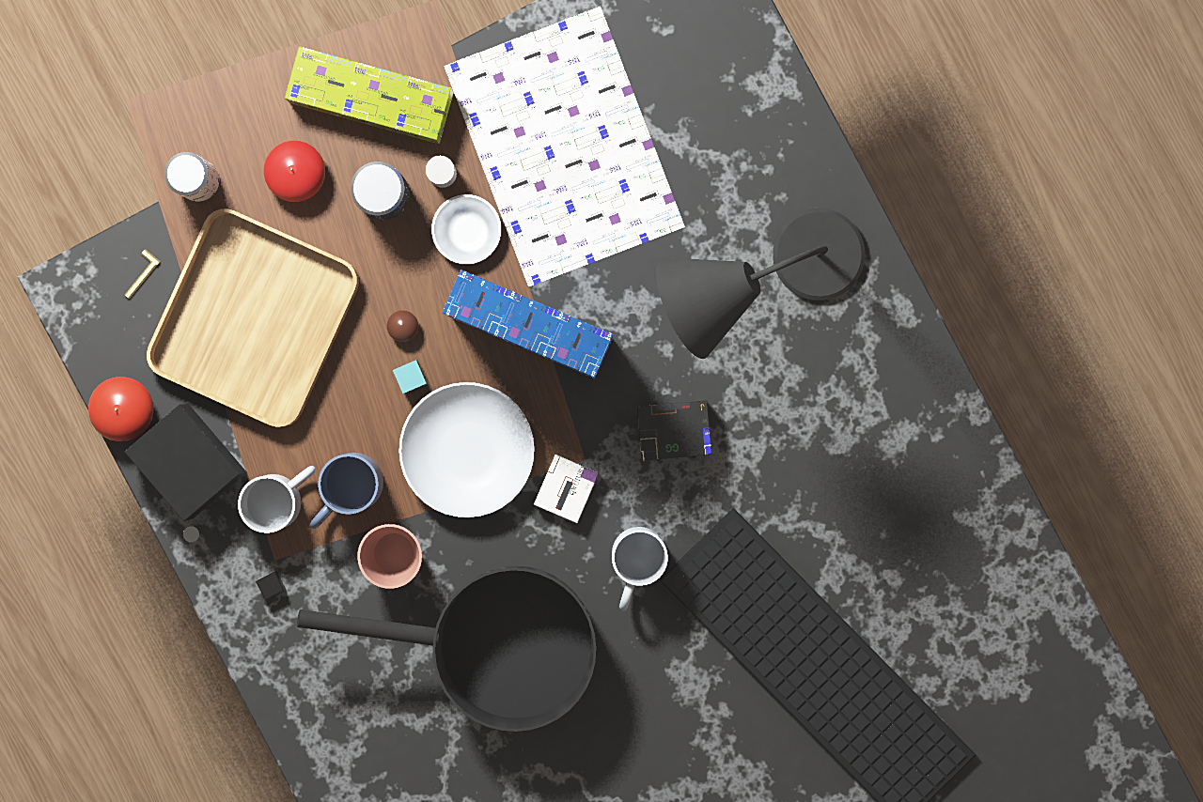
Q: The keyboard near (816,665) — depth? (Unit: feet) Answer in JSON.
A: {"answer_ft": 14.2}
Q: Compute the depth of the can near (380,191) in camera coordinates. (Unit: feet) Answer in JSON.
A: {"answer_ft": 13.9}
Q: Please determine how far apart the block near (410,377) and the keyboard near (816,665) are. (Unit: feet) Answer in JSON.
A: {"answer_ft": 2.0}
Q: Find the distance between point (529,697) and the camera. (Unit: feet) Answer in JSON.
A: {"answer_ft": 14.3}
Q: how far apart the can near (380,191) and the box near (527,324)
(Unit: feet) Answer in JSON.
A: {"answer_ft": 0.9}
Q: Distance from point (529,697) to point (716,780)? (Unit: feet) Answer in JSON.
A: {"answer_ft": 0.8}
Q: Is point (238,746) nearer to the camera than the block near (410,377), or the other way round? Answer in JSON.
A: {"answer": "block near (410,377)"}
